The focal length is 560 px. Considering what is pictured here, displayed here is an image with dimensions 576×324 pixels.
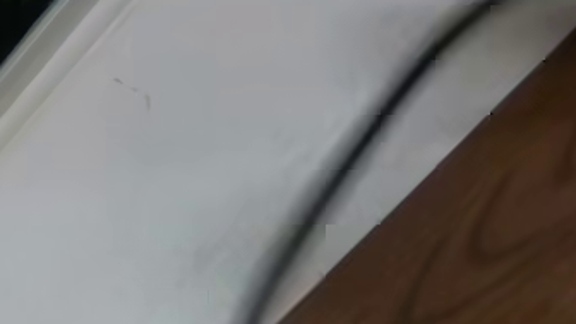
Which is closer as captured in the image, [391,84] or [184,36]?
[184,36]

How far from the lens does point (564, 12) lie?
59.3cm

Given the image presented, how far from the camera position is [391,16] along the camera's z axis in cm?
49.3

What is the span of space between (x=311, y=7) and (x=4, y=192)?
0.276 metres

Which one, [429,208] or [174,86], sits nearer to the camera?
[174,86]

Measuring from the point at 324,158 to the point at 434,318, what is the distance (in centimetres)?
17.7

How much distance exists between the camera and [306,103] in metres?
0.493

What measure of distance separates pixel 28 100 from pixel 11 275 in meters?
0.150

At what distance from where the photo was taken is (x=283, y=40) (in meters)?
0.454

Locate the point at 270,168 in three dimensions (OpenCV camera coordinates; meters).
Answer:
(-0.018, 0.007, 0.506)

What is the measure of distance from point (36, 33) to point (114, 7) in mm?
67

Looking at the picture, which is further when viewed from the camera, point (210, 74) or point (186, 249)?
point (186, 249)

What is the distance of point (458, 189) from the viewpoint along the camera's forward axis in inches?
22.86

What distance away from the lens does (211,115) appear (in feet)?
1.484

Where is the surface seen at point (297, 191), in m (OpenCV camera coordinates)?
(0.007, 0.028, 0.534)

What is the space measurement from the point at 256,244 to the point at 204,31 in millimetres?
218

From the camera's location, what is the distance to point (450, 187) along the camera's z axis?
58.8cm

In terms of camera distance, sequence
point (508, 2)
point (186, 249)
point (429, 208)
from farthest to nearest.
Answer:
point (429, 208), point (508, 2), point (186, 249)

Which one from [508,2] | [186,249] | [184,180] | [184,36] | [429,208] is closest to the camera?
[184,36]

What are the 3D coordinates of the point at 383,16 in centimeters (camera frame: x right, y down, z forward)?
(7.7, -12.1, 48.9)

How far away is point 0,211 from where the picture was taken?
0.401 metres

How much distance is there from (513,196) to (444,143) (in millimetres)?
89

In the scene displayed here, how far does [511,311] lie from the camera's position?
1.597ft
